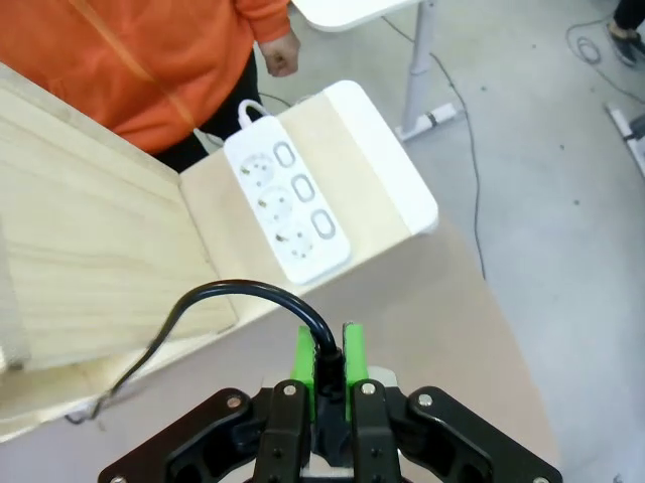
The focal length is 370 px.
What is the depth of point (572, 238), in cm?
124.8
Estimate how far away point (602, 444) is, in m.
1.075
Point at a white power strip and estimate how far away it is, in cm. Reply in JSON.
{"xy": [291, 206], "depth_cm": 35.7}
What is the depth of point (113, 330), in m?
0.189
